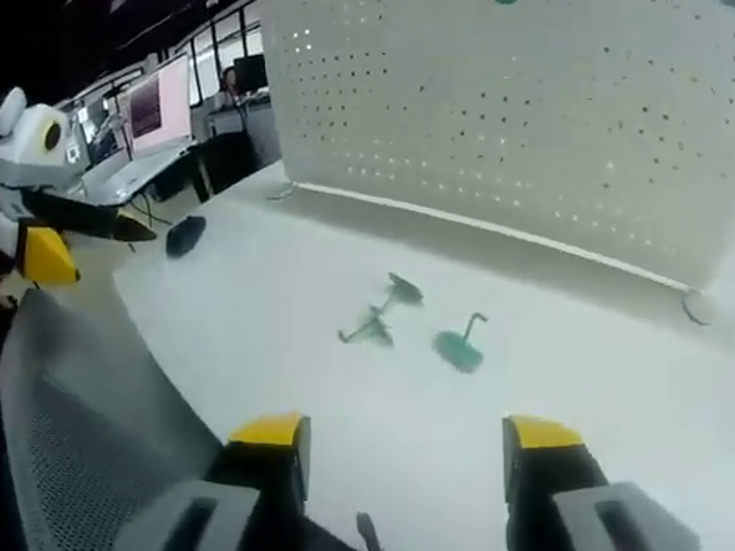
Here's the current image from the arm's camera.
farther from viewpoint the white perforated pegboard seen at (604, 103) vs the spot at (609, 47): The white perforated pegboard seen at (604, 103).
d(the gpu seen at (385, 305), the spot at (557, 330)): No gpu in view.
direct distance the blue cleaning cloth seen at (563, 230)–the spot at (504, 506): Blue cleaning cloth not visible.
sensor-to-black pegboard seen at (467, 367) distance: Can't see any black pegboard.
